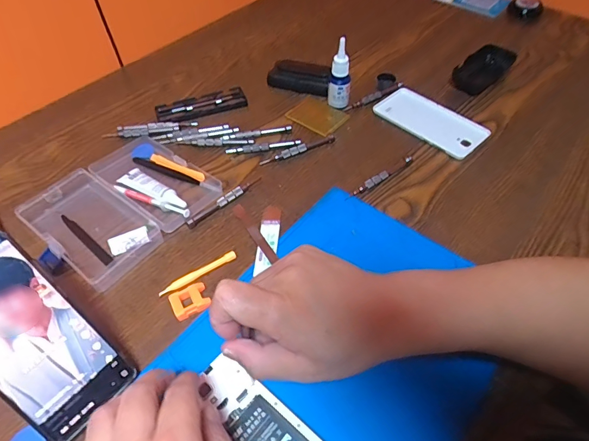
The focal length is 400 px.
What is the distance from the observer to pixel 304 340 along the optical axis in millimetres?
242

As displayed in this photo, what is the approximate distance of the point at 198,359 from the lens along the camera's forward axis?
0.348 metres

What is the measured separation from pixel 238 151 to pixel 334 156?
12.3 cm

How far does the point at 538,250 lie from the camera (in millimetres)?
420

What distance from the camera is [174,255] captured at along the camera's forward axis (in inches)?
16.53

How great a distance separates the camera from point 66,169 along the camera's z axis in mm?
509

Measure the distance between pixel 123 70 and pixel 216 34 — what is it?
0.564 ft

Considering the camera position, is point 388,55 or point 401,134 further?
point 388,55

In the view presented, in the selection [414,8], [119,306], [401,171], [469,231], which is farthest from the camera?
[414,8]

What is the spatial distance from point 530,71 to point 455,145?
10.08 inches

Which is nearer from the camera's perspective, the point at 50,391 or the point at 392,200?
the point at 50,391

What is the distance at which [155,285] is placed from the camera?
1.302 feet

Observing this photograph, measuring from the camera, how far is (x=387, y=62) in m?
0.663

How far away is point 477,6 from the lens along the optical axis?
0.763 meters

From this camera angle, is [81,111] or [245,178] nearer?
[245,178]

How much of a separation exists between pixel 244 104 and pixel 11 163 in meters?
0.316

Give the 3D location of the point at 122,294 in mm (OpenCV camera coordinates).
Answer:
(-169, 72, 391)

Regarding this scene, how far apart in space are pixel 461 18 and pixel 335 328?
73.2cm

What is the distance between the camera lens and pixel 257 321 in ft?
0.777

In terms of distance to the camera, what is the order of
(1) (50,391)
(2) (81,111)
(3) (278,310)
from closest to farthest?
(3) (278,310) → (1) (50,391) → (2) (81,111)

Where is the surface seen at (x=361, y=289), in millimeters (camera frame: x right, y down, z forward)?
(46, 48, 276)

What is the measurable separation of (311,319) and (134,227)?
0.937 feet

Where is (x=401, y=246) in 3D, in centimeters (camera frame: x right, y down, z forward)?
(11.3, 2.7, 42.2)
